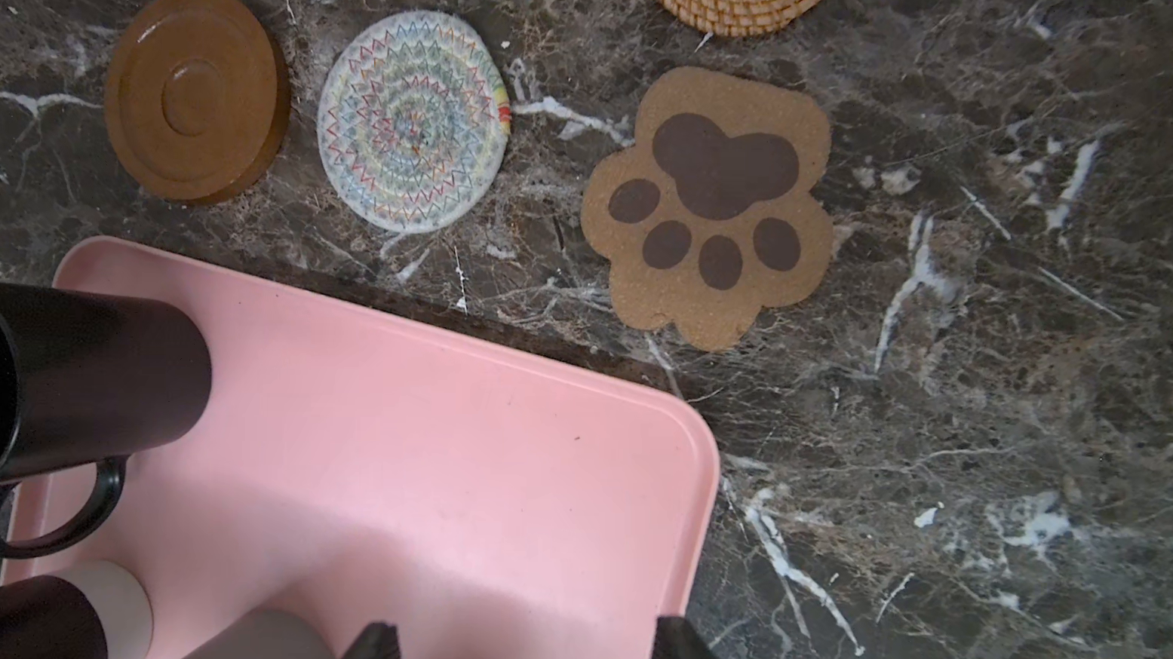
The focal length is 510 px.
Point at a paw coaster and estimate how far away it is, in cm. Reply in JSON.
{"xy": [712, 200], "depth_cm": 24.3}
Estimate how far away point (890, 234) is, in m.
0.238
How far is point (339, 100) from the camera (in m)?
0.271
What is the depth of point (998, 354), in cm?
23.2
